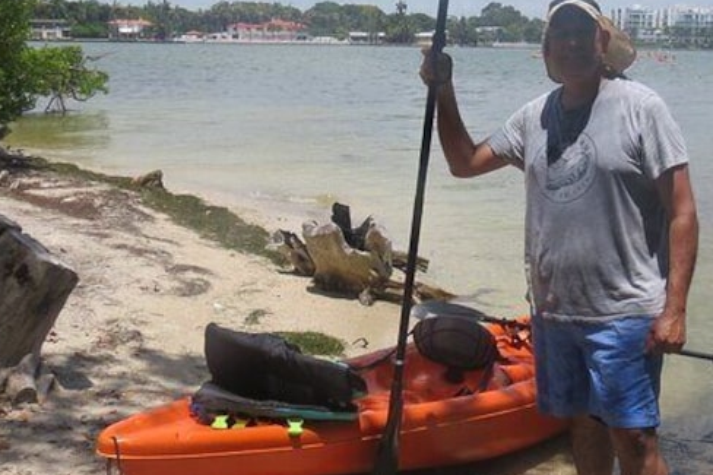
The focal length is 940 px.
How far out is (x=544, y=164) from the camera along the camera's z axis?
3.36 m

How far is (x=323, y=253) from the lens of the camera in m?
8.28

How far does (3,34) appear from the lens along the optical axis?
50.1ft

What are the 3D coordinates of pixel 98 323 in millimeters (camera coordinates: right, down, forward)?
(-1673, 557, 6419)

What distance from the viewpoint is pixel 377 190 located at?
1522 centimetres

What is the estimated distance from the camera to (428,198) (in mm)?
14101

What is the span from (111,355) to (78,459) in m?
1.50

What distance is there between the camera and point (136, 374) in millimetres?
5652

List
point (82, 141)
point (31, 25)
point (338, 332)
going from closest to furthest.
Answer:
point (338, 332), point (31, 25), point (82, 141)

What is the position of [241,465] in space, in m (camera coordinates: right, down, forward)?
(-0.45, 0.91, 3.89)

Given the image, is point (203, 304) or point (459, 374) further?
point (203, 304)

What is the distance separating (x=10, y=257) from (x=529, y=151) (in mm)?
2660

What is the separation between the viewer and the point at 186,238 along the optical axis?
1006cm

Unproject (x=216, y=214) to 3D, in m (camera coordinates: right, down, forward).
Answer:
(-1.71, -0.30, 11.91)

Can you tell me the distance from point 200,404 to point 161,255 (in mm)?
4995

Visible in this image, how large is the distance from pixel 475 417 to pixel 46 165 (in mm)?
12160

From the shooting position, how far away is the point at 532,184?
341 cm

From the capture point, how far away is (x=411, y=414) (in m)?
4.31

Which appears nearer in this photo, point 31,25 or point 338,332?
point 338,332

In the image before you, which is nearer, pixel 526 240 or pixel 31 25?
pixel 526 240

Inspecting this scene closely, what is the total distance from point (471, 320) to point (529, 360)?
0.52 meters

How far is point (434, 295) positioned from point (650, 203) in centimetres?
532

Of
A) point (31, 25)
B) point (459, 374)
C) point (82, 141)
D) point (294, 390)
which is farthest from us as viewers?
point (82, 141)
